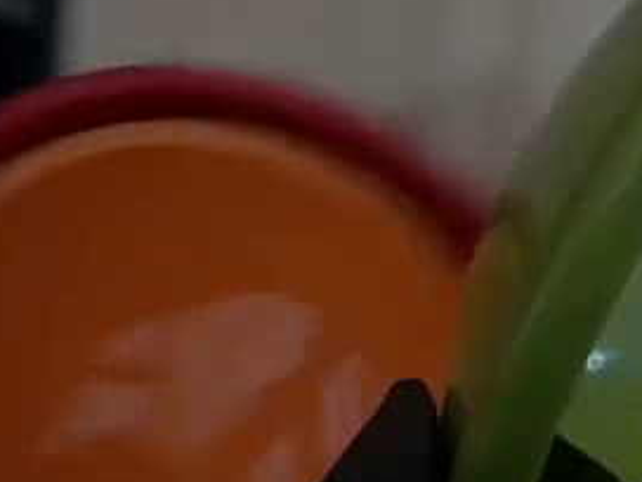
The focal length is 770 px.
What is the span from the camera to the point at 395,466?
0.246 feet

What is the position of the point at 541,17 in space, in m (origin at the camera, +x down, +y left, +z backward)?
(-0.088, -0.087, -0.301)

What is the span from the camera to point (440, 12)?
310 mm

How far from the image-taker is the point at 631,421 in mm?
122

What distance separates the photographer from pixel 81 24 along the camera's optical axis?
34.7cm

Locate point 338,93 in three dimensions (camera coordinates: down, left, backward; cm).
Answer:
(-6.1, -0.8, -32.2)

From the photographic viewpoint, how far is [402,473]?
0.240ft

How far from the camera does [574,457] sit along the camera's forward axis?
0.249 feet

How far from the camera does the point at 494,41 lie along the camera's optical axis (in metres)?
0.306

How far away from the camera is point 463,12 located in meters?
0.308

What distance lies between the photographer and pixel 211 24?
333mm
